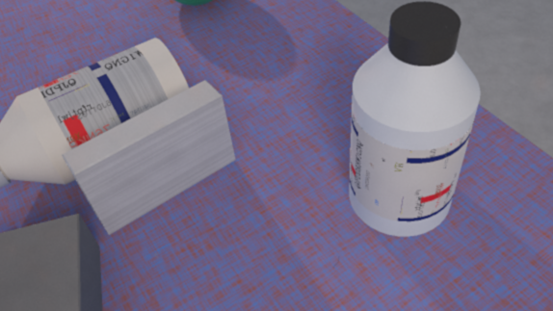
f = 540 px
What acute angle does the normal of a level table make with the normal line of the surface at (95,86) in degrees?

17°.

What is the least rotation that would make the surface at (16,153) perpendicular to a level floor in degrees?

31°.

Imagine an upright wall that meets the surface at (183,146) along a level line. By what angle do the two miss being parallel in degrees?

0°.

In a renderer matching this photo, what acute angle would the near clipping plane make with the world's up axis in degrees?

49°.

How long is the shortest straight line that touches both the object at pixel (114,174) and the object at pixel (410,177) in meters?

0.08 metres.

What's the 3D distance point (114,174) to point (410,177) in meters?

0.16 metres.

